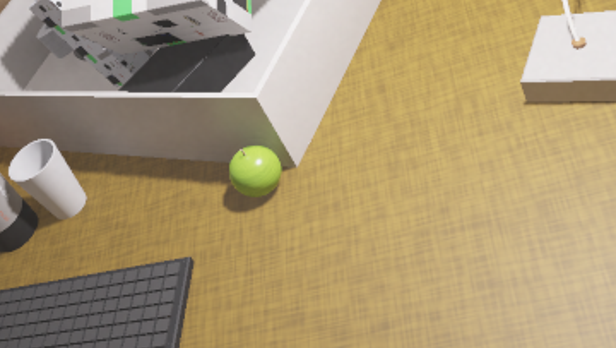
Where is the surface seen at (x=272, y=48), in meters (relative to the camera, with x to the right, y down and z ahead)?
(-0.049, -0.173, 1.242)

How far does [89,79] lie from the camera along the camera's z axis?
1.378 meters

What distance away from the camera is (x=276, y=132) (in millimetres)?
1032

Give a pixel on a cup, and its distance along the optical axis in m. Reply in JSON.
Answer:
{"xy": [48, 182], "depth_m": 1.116}

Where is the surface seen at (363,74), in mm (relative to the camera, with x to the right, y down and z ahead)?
(67, -124, 1139)

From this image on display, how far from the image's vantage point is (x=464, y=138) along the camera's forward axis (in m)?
1.008

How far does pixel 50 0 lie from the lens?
3.981ft

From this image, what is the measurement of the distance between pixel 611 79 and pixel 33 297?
2.269 ft

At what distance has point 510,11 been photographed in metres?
1.114

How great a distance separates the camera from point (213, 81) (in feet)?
3.953

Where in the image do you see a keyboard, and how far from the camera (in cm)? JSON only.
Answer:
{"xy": [65, 324], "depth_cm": 101.7}

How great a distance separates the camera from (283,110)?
103.9cm

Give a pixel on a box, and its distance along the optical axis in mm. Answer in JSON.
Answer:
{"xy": [158, 4], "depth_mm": 1074}

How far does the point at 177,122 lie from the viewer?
109.6cm
